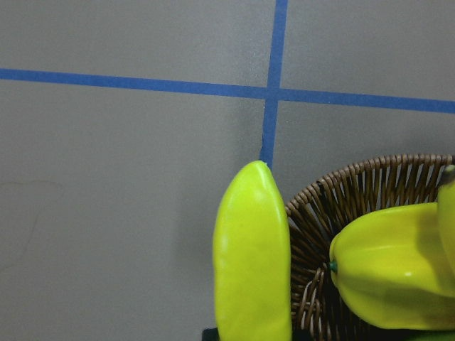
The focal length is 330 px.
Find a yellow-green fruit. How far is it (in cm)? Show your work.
Position in the image: (252, 245)
Endpoints: (213, 251), (289, 250)
Size in pixels = √((289 − 213)² + (251 − 250)²) = 76 px
Actual size ≈ 3.2 cm
Distance from the camera = focal length × actual size / size in pixels = 330 × 3.2 / 76 = 13.9 cm
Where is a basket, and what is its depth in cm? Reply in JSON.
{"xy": [367, 186], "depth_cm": 20.8}
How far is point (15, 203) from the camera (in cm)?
25.8
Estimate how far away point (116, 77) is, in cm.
27.7
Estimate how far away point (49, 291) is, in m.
0.24
